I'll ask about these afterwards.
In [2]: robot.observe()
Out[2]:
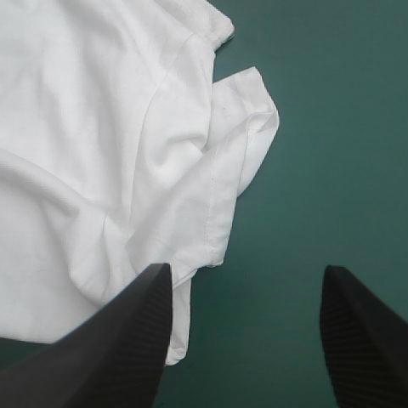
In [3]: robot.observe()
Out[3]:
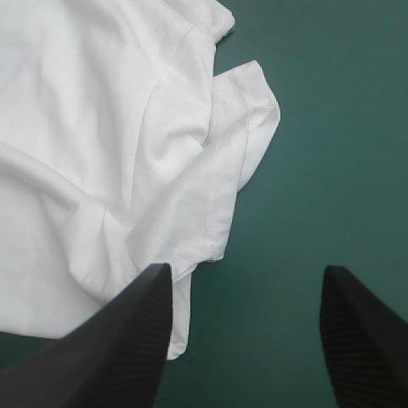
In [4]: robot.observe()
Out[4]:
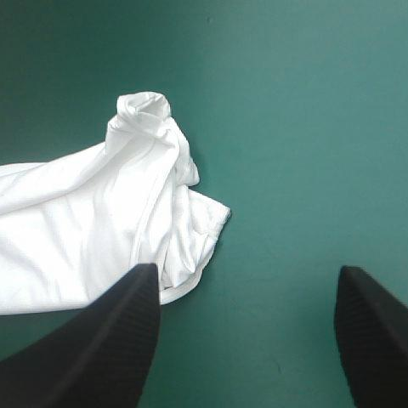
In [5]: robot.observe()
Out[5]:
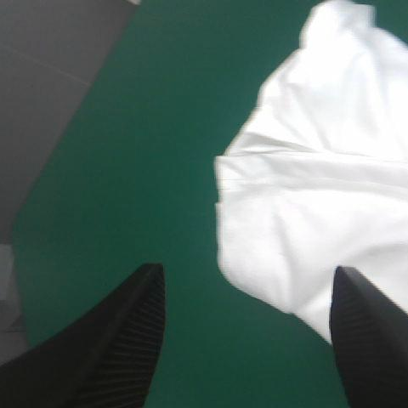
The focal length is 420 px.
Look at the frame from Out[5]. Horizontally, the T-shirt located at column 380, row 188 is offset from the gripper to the right.
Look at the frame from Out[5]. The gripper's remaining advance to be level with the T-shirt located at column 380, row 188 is 136 millimetres.
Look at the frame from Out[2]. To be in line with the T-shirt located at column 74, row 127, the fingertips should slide 118 millimetres left.
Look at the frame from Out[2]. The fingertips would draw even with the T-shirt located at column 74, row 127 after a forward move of 184 millimetres.
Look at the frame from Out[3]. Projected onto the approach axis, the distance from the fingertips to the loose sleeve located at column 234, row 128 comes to 190 millimetres.
